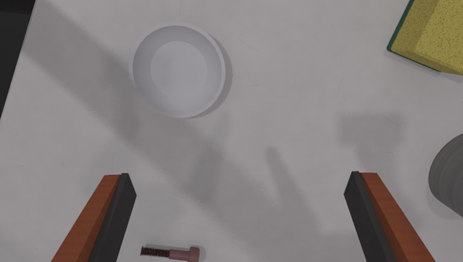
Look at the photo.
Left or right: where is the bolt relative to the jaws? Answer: left
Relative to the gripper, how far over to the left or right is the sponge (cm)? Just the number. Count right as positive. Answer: +15.2
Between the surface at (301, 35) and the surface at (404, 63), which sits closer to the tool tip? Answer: surface at (301, 35)
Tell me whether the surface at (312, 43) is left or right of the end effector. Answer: right
